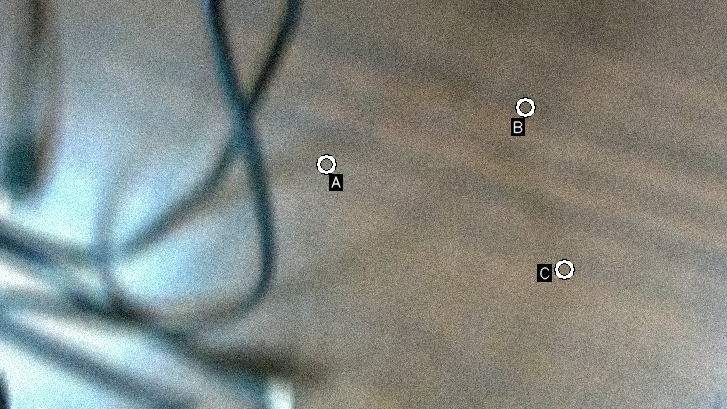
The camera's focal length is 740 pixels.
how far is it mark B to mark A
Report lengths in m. 0.053 meters
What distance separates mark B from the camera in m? 0.168 meters
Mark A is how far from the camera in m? 0.190 meters
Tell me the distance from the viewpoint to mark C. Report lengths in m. 0.172 meters
